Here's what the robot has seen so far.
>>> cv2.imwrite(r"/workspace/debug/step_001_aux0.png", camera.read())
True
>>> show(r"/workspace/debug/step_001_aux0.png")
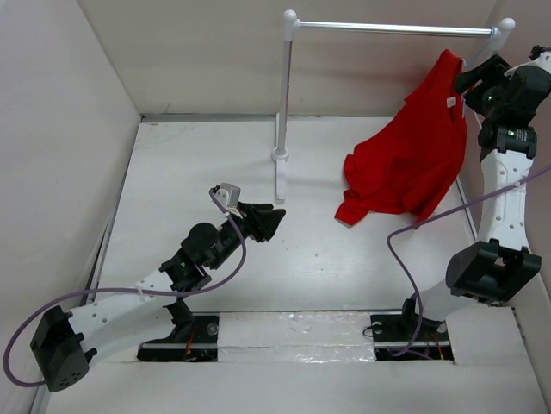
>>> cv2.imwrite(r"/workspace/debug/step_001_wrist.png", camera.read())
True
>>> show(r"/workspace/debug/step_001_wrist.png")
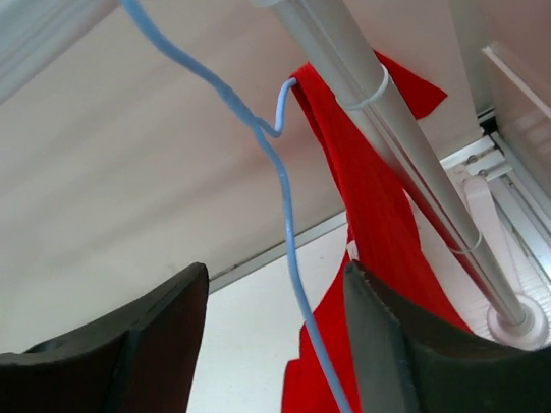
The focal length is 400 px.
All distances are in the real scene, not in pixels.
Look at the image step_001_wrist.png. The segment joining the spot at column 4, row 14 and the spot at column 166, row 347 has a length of 102 mm.
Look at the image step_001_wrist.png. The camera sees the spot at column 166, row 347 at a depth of 99 mm.
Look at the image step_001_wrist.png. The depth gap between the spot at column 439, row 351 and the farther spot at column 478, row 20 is 369 mm.
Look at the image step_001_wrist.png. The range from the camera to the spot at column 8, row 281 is 643 mm.
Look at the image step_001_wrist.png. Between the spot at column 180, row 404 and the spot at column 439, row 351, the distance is 77 mm.
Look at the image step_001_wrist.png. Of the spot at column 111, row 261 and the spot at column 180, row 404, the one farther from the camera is the spot at column 111, row 261.
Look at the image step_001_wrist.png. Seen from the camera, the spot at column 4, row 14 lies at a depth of 114 mm.
